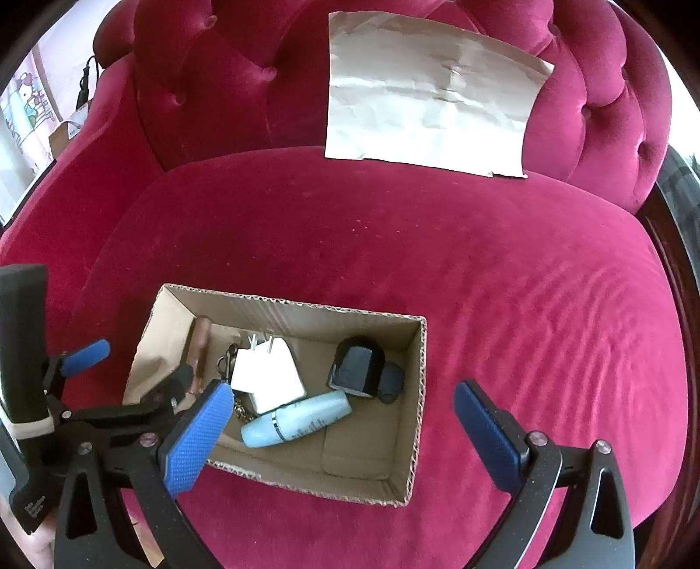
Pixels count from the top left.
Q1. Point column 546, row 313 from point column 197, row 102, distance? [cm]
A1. 57.3

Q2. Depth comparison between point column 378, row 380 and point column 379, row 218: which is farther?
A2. point column 379, row 218

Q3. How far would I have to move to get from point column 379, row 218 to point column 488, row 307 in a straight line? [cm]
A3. 15.1

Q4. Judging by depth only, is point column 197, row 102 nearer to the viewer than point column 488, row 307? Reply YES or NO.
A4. NO.

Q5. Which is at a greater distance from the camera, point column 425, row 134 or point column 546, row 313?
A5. point column 425, row 134

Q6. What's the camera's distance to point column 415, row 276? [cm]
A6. 25.4

